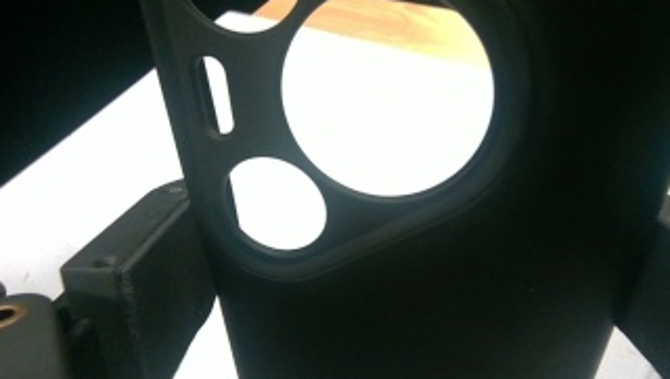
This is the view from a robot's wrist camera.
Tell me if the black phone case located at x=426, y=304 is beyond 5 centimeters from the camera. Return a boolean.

True

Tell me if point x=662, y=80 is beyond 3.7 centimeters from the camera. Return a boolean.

True

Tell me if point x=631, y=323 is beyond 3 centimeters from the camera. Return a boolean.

True

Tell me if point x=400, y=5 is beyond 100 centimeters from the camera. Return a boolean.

False

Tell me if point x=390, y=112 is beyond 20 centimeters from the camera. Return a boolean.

True

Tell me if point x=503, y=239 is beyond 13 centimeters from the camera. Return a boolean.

False

